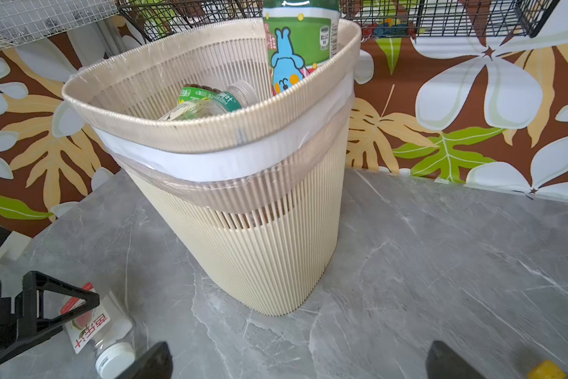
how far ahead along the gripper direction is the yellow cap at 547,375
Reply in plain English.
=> Counting only the direction the gripper points, the yellow cap at 547,375 is ahead of the jaw tips by 10.2 centimeters.
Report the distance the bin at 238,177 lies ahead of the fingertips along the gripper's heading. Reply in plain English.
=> Along the gripper's pointing direction, the bin at 238,177 lies ahead of the fingertips by 10.8 centimeters.
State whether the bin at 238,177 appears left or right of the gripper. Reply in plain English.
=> To bring the tool in line with the bin at 238,177, nudge it left.
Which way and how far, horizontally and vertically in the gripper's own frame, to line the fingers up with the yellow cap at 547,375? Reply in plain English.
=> The sideways and vertical offset from the gripper's axis to the yellow cap at 547,375 is 25.6 centimeters right and 16.8 centimeters down.
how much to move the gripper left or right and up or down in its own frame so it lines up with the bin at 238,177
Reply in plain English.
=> To center the bin at 238,177 on the tool axis, the gripper moves 4.2 centimeters left and 2.8 centimeters up.
